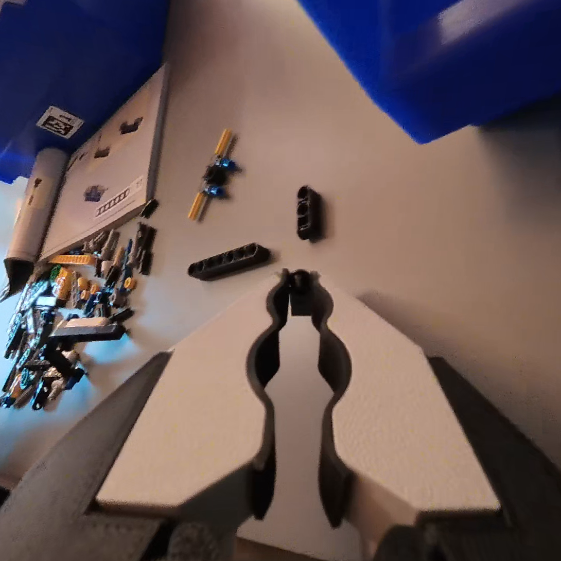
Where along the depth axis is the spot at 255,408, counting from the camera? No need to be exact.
0.08 metres.
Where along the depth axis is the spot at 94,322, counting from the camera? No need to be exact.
0.28 metres.
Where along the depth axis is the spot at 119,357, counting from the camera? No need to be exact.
0.27 metres.
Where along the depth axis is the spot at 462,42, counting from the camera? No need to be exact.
0.09 metres.
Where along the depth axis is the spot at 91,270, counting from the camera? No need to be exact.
0.35 metres.
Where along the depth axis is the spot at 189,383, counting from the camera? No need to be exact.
0.09 metres.
